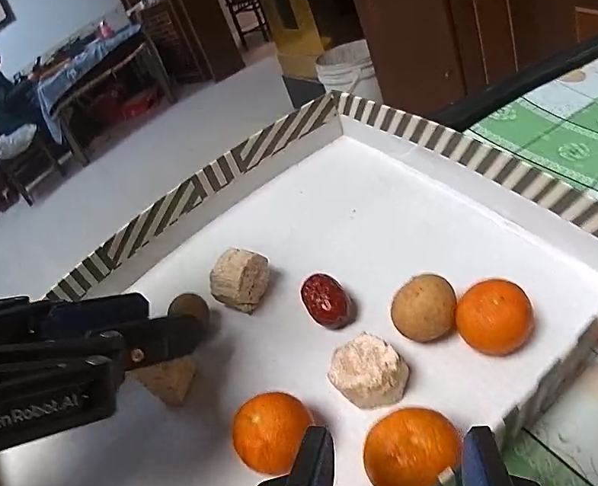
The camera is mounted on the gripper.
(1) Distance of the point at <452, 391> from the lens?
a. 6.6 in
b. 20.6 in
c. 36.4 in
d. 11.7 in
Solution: a
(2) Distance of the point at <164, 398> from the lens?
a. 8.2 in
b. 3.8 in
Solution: a
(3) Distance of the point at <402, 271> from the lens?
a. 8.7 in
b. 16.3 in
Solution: a
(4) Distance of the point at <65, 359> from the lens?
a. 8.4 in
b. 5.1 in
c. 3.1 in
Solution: b
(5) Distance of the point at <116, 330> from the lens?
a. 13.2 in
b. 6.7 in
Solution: b
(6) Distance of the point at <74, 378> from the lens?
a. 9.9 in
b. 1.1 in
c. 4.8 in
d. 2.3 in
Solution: c
